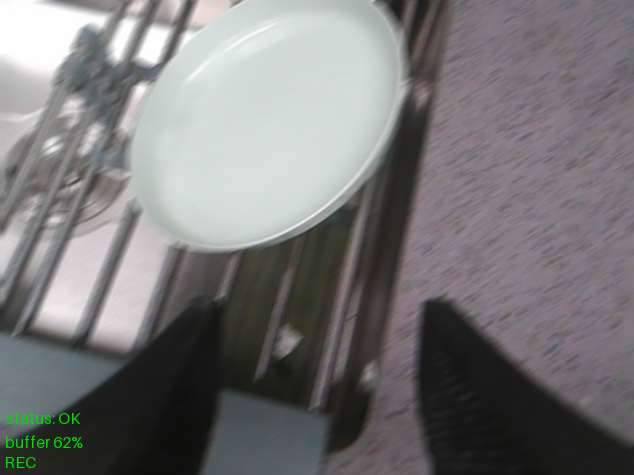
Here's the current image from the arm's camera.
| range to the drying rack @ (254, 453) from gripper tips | 13.1 cm. |
